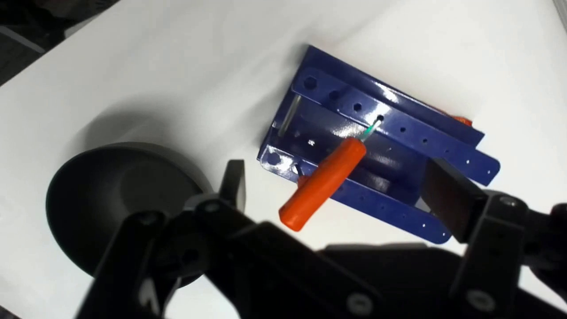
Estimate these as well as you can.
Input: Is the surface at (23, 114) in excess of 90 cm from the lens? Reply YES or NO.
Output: NO
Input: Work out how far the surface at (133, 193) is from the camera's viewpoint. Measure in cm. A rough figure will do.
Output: The surface at (133, 193) sits 42 cm from the camera.
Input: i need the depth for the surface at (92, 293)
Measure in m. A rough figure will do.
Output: Along the camera's viewing axis, the surface at (92, 293) is 0.08 m out.
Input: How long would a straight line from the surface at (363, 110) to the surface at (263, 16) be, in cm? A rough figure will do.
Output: From the surface at (363, 110) to the surface at (263, 16) it is 15 cm.
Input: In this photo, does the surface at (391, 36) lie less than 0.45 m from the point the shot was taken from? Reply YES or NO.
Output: YES
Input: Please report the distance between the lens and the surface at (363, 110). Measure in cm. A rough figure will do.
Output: From the lens, the surface at (363, 110) is about 34 cm away.
